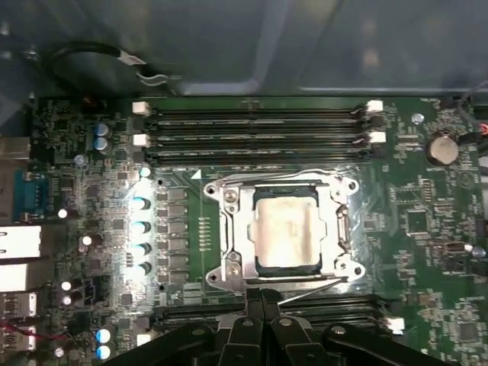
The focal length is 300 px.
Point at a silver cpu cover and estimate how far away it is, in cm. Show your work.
Pixel: (293, 230)
Endpoints: (220, 234), (348, 227)
Size in the image = sqrt((348 - 220)^2 + (234 - 227)^2) = 128 px
Actual size: about 8.2 cm
Depth = focal length * actual size / size in the image = 300 * 8.2 / 128 = 19.2 cm
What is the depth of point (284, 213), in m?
0.190
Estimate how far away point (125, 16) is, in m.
0.129
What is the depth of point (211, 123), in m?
0.198
